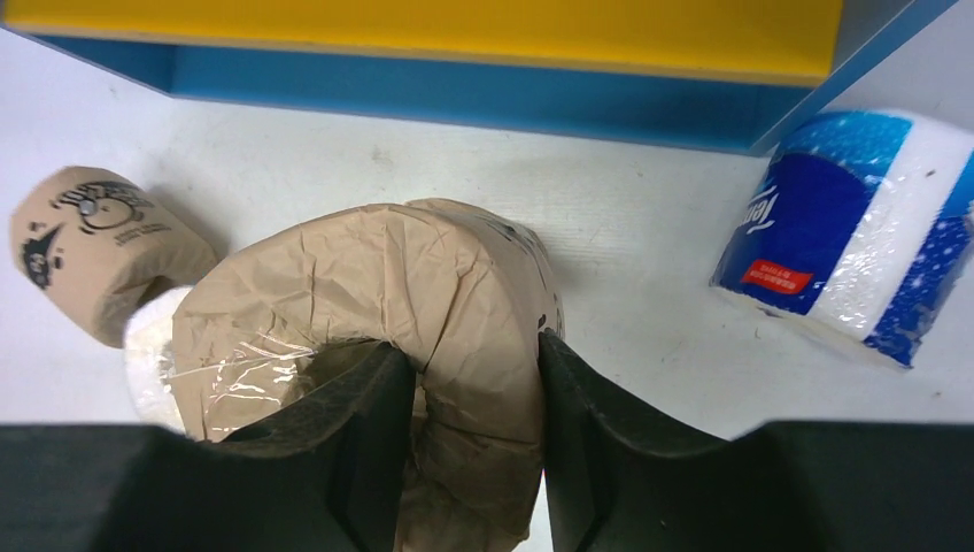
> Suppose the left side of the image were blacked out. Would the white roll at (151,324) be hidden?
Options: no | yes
yes
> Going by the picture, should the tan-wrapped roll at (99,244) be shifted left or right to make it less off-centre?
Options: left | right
right
